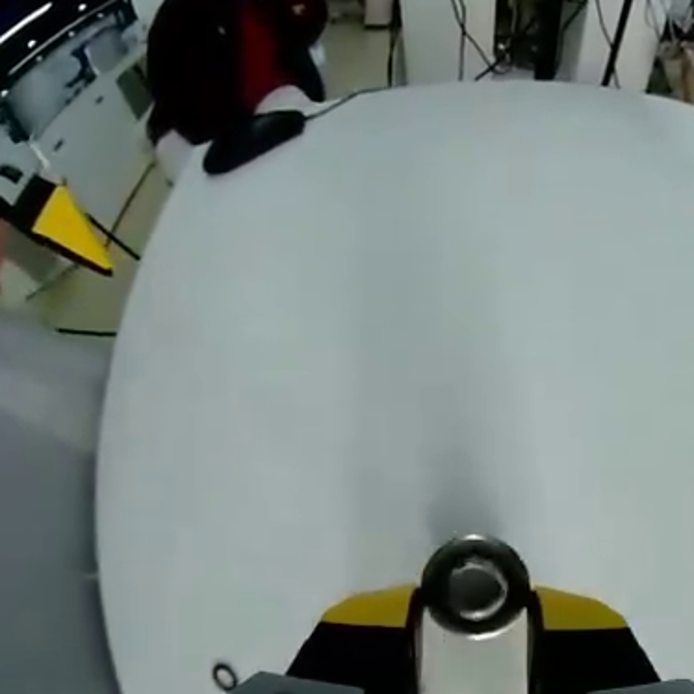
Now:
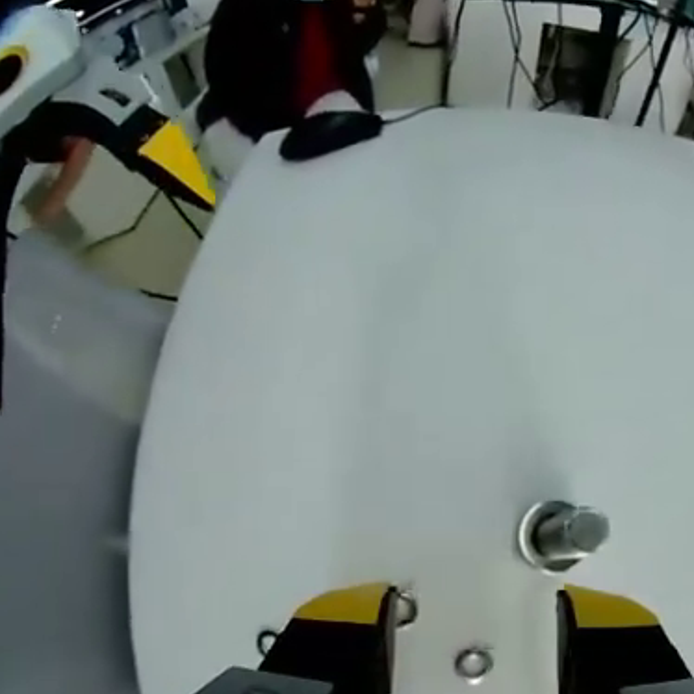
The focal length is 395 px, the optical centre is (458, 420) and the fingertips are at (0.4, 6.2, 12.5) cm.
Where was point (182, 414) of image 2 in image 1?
[129, 451]
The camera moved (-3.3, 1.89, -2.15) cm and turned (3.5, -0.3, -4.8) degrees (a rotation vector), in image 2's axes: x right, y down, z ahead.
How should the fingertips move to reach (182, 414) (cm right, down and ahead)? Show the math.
Same point in image 1: (129, 451)
Lens distortion: too large to triangulate
Depth ≈ 21.6 cm
Right of the camera ≈ -18.3 cm
Down from the camera ≈ -0.4 cm
Offset = (right, down, depth) − fingertips = (-18.3, -0.4, 21.6) − (0.4, 6.2, 12.5) = (-18.7, -6.6, 9.1) cm
Would the fingertips close on that exact spot? no
